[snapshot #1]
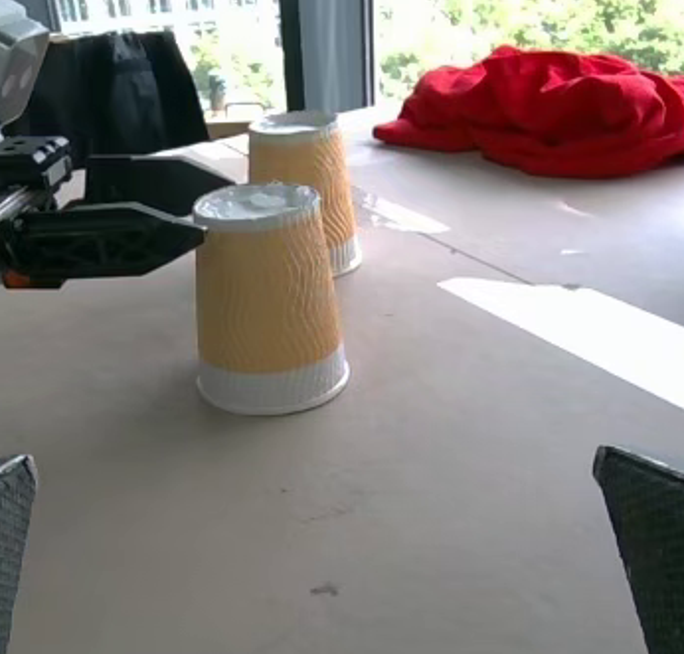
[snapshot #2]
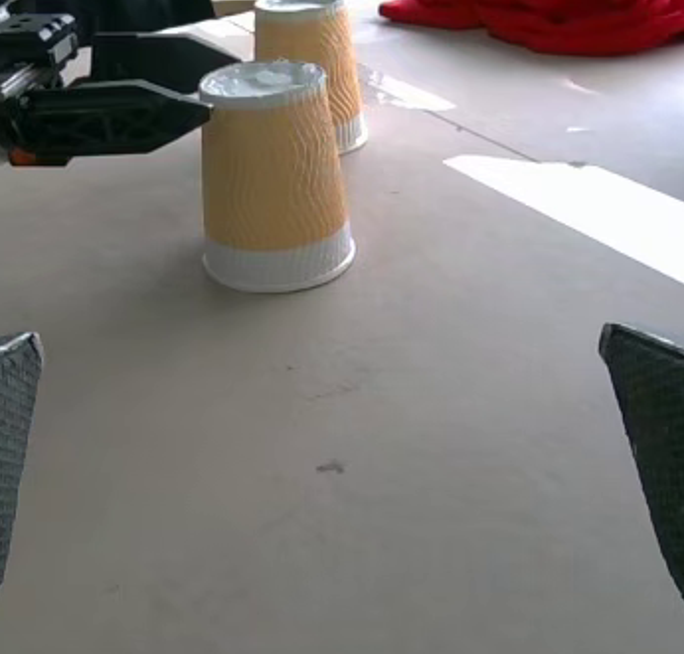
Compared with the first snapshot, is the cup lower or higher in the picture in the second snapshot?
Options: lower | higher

higher

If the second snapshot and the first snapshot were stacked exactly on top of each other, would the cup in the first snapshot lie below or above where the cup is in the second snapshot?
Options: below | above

below

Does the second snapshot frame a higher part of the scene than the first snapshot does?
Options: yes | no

no

